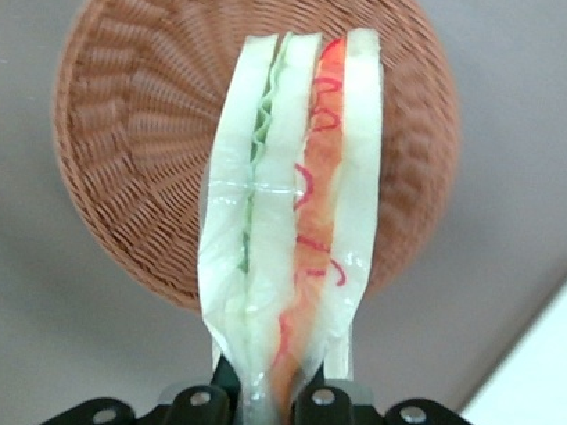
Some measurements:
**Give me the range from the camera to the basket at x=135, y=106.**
43.5 centimeters.

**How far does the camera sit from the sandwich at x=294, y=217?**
14.2 centimeters.

